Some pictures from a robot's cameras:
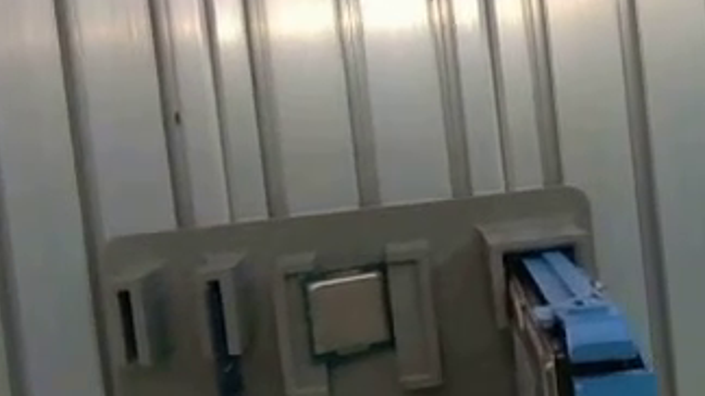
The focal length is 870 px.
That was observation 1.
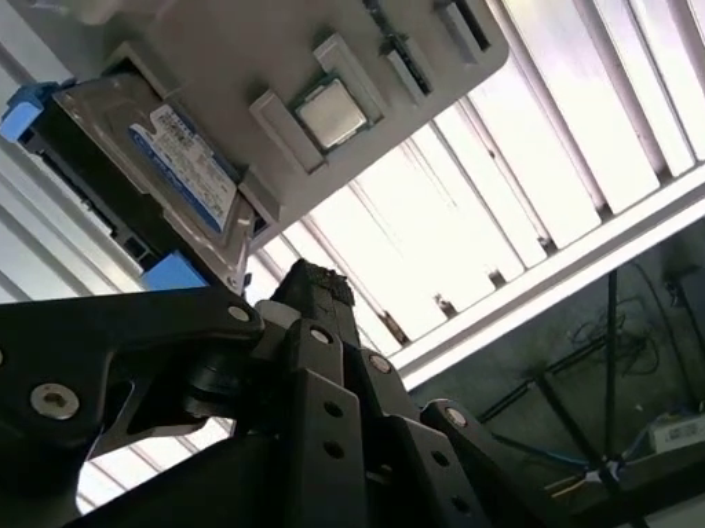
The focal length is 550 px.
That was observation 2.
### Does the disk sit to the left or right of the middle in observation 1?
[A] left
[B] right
[B] right

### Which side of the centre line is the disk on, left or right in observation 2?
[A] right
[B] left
[B] left

